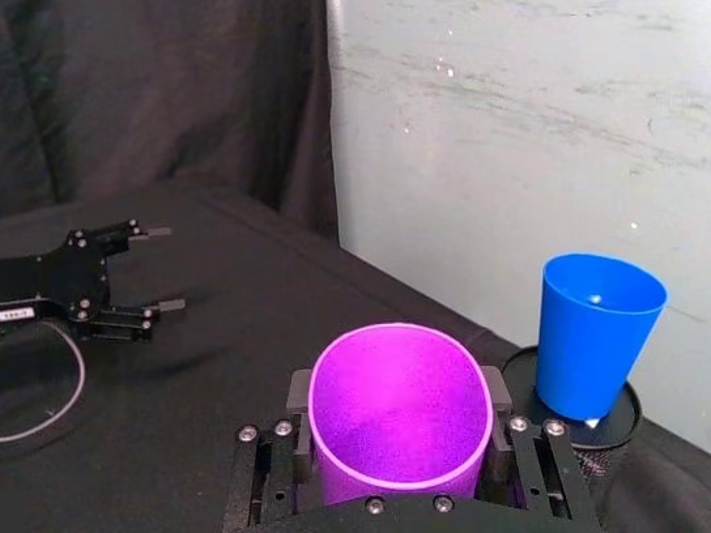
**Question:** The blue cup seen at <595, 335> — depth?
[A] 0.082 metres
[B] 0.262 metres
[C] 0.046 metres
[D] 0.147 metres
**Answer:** B

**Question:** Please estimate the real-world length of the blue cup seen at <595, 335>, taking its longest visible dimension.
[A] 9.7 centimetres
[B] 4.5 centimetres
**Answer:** A

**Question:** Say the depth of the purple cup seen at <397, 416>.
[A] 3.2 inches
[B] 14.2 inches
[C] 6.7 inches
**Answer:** C

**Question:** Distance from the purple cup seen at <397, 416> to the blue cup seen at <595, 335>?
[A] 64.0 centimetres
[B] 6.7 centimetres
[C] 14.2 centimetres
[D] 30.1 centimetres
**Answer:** C

